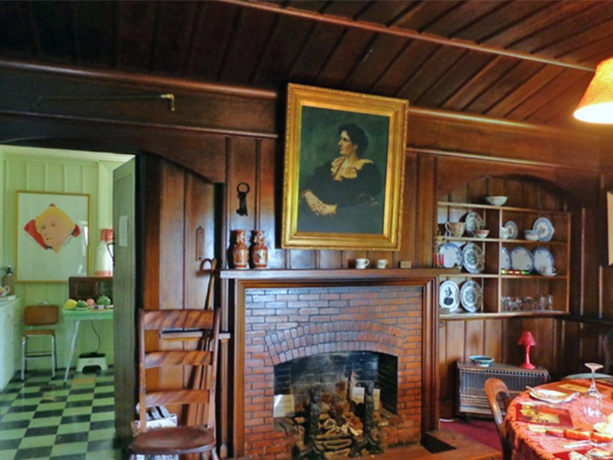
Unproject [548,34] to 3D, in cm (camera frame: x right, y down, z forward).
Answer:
(150, -122, 293)

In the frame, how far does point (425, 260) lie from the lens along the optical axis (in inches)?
148

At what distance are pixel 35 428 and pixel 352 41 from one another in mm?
3989

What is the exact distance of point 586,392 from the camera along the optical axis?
2390 millimetres

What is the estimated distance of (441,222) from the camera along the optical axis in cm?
431

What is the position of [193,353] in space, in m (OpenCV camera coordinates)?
(-0.68, 0.74, 2.89)

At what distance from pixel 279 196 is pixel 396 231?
92 cm

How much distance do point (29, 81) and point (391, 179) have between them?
7.80 ft

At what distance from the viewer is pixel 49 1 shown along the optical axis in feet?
7.96

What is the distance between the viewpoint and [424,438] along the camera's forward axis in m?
3.68

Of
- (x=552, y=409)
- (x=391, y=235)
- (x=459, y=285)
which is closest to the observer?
(x=552, y=409)

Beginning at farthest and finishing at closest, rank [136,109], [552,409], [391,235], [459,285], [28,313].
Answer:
[28,313] → [459,285] → [391,235] → [136,109] → [552,409]

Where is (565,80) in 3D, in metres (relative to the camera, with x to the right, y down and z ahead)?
(1.96, -1.13, 3.57)

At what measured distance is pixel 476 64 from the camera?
3275mm

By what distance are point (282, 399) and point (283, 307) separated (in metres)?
0.83

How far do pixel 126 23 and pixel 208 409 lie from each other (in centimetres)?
226

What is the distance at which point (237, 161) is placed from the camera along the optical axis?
324cm

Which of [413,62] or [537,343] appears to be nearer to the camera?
[413,62]

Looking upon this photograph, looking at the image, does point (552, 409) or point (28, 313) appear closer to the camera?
point (552, 409)

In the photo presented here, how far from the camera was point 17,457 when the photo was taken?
354 cm

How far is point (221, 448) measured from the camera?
3.15 meters

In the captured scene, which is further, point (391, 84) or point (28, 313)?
point (28, 313)

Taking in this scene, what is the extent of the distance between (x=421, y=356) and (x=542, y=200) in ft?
7.01
